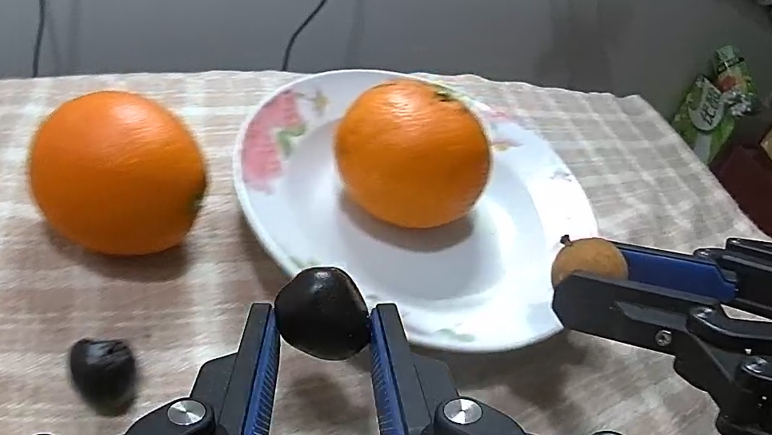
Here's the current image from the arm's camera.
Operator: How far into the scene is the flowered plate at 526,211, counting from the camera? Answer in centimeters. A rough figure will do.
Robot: 24
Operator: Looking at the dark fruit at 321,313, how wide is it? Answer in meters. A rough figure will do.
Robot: 0.02
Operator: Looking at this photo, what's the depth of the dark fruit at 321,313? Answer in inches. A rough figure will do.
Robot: 4
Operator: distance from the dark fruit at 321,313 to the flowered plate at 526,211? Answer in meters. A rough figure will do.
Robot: 0.17
